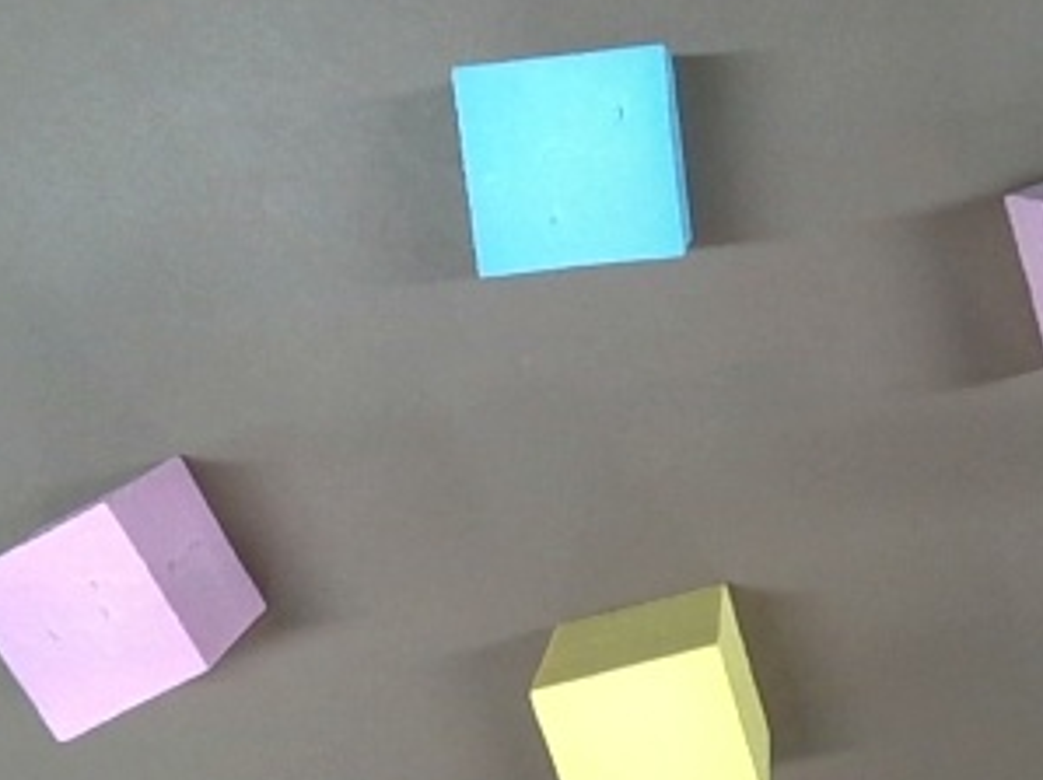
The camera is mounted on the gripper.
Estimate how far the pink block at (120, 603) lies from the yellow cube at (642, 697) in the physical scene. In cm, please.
16.8 cm
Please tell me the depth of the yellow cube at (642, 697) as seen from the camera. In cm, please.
42.4 cm
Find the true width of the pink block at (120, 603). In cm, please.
7.8 cm
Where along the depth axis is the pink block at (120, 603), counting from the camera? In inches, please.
16.9 in
